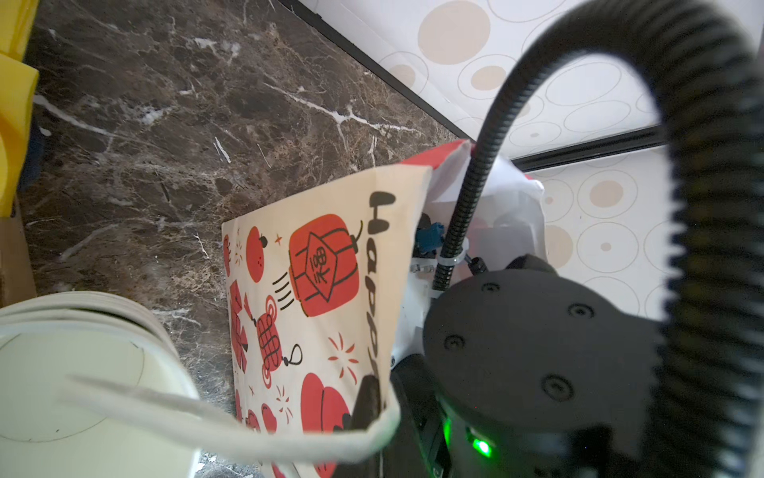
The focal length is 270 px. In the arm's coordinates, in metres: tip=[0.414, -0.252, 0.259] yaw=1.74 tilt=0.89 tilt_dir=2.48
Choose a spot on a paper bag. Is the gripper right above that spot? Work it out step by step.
Paper bag: at (313, 298)
Spot straight below the gripper: (295, 346)
Offset right in the picture: about 0.000 m
Offset up in the picture: about 0.025 m
Picture right, in the arm's axes = (cos(yaw), sin(yaw)) = (cos(1.74), sin(1.74)) = (-0.168, 0.986)
Picture up, in the arm's axes = (-sin(yaw), cos(yaw)) = (-0.986, -0.168)
Move = offset right * picture right + offset up * picture up = 0.000 * (-0.168, 0.986) + 0.025 * (-0.986, -0.168) = (-0.025, -0.004) m
Goal = tip + move = (0.414, -0.252) + (-0.025, -0.004) = (0.389, -0.256) m
Distance to move = sqrt((-0.025)^2 + (-0.004)^2) = 0.025 m
Lined up (within 0.02 m)? 0.025 >= 0.02, so no
